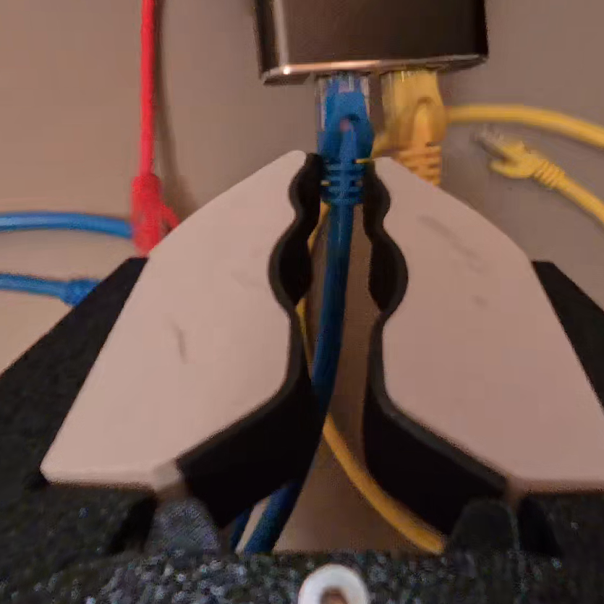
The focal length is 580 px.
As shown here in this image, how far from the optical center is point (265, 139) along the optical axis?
0.233m

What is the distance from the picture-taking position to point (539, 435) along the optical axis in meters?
0.069

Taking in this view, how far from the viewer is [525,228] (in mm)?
239

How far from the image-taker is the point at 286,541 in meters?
0.229
